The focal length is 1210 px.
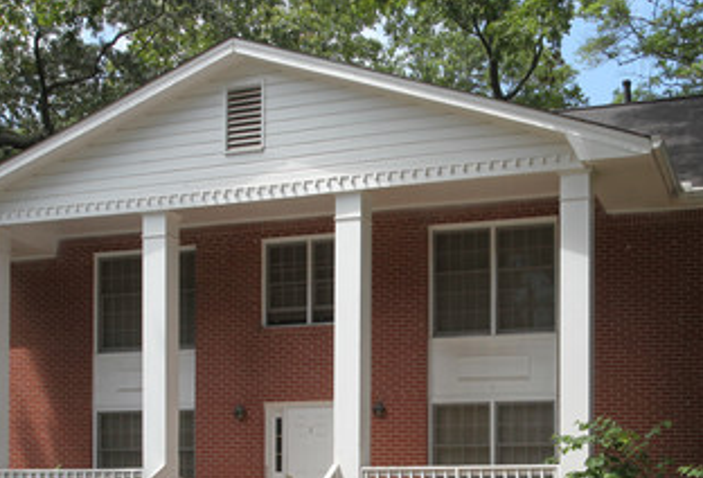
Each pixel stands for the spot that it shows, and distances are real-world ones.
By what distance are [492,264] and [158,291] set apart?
5.06 meters

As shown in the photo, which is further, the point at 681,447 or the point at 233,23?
the point at 233,23

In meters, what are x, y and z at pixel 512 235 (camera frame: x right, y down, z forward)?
(2.48, -0.05, 18.56)

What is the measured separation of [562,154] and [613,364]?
356 cm

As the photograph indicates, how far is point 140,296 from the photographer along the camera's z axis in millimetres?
20649

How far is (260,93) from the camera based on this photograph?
1780cm

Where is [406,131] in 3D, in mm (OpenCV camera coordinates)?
(767, -1473, 16851)

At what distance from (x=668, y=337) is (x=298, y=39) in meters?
15.8

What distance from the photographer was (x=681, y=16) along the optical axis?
33.9 m

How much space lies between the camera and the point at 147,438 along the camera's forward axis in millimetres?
17662

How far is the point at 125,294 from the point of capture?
68.3ft

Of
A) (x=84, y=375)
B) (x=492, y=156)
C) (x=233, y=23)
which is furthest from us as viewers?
(x=233, y=23)

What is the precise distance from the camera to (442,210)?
18792mm

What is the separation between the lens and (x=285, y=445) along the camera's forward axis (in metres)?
19.4

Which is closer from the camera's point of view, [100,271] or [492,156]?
[492,156]

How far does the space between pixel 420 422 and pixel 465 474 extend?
1.30 metres

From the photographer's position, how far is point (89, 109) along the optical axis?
32296mm

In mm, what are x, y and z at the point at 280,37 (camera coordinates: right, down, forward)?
(-1681, -4776, 29225)

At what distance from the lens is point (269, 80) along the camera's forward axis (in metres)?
17.7

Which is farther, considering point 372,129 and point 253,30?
point 253,30

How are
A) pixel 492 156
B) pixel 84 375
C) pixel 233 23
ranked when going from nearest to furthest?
pixel 492 156 < pixel 84 375 < pixel 233 23

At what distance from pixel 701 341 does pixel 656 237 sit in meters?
1.67

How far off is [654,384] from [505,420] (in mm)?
2328
